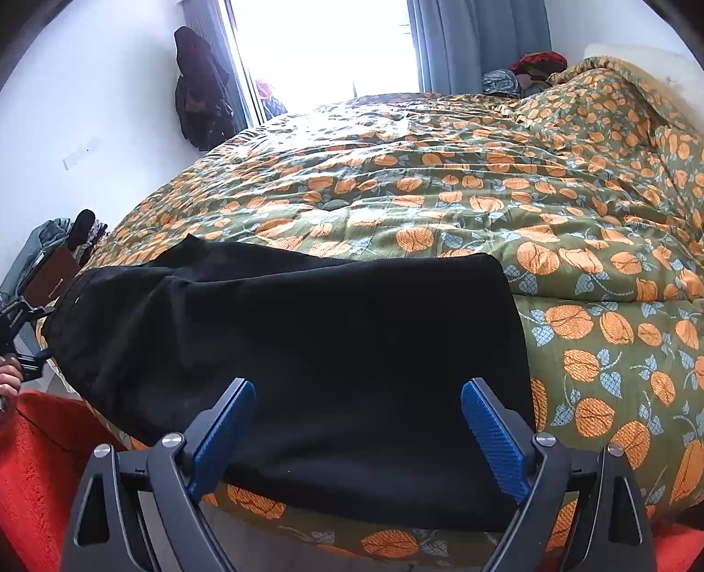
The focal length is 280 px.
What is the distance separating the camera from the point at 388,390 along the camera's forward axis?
148 mm

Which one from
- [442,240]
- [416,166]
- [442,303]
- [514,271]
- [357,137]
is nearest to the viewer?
[442,303]

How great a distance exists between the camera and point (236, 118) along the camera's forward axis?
227.4 centimetres

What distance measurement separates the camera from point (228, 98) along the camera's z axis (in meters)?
2.103

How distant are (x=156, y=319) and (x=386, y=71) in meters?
2.753

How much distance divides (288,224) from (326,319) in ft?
0.754

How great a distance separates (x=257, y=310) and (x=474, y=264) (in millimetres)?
152

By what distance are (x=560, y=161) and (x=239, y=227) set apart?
65.3 centimetres

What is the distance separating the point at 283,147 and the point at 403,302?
780 mm

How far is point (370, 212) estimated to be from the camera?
34.5cm

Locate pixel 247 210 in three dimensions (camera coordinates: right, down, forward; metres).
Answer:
(-0.177, -0.130, 0.441)

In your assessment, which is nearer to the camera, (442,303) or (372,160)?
(442,303)

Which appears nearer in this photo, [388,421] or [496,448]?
[496,448]

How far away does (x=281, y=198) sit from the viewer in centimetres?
45.5

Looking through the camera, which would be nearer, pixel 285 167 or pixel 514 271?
pixel 514 271

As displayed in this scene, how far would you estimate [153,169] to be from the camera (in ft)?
5.999

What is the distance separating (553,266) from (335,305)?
0.197 meters

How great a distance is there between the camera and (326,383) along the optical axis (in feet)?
0.519

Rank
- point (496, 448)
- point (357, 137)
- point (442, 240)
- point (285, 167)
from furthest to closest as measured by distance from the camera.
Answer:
point (357, 137) → point (285, 167) → point (442, 240) → point (496, 448)

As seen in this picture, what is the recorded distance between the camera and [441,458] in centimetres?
11.7

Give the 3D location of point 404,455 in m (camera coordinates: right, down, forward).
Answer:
(0.027, 0.086, 0.123)

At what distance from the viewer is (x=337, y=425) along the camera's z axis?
0.460 feet

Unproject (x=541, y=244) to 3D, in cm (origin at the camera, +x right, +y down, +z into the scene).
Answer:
(19.4, -4.6, 23.7)
